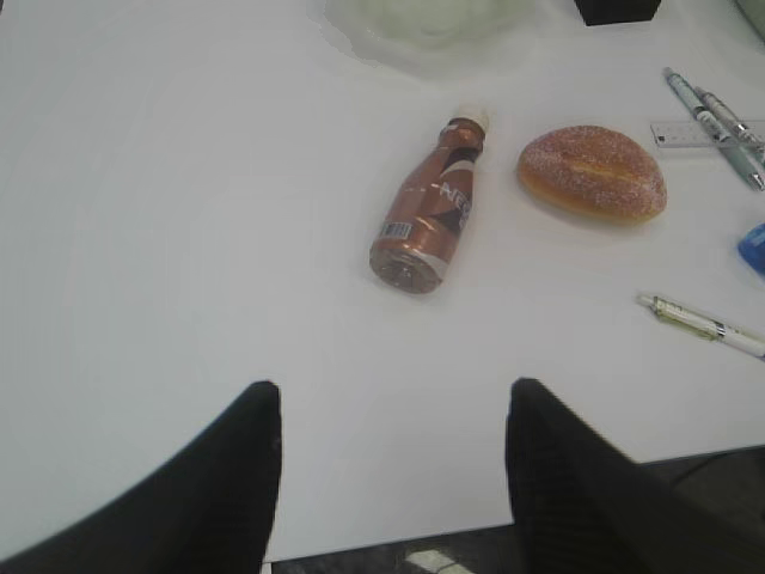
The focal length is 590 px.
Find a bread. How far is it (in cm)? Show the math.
Location: (594, 173)
Endpoints: (520, 153), (666, 190)
Apparent size = √((666 − 520)² + (190 − 153)²) = 151 px
Physical size ≈ 11.4 cm
Distance from the camera = focal length × physical size ÷ apparent size = 590 × 11.4 ÷ 151 = 44.5 cm
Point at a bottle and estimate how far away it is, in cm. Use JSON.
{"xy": [430, 215], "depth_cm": 41.7}
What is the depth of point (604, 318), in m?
0.45
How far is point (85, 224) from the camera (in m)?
0.47
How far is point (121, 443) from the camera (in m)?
0.39
